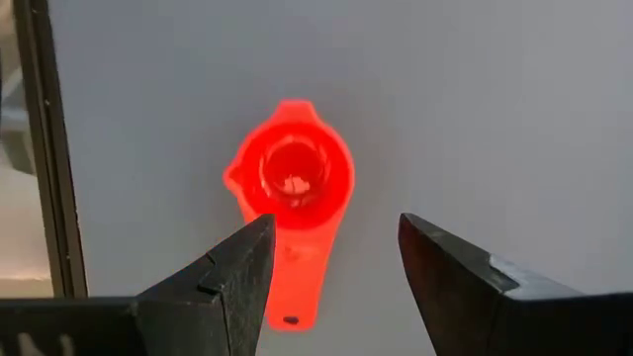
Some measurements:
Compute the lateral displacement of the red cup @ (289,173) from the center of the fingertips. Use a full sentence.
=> The lateral offset of the red cup @ (289,173) from the gripper fingertips is 2.6 centimetres to the left.
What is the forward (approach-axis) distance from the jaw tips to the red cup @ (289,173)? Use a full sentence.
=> The forward offset of the red cup @ (289,173) from the gripper's fingertips along the approach axis is 7.2 centimetres.
